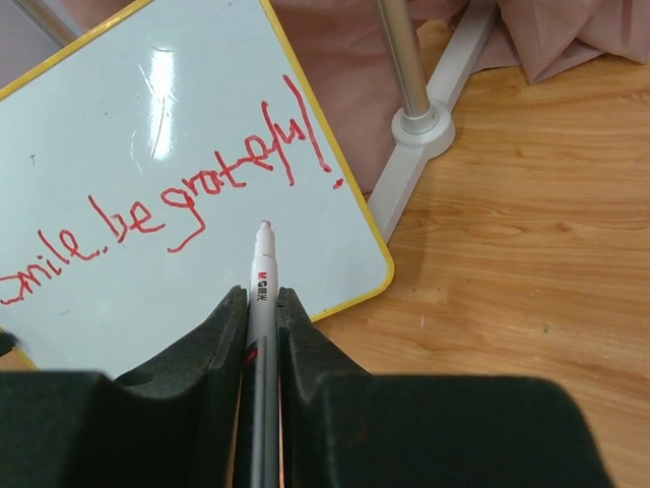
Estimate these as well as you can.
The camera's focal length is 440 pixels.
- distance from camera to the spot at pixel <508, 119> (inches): 17.3
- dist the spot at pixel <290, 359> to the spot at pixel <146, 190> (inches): 11.1
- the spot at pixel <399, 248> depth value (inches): 16.4
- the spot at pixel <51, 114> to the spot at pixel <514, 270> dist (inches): 15.1
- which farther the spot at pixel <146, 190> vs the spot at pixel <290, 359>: spot at pixel <146, 190>
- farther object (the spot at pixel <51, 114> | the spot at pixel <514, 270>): spot at pixel <514, 270>
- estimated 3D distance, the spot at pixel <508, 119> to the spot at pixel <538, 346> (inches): 8.6
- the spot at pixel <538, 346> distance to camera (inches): 13.7
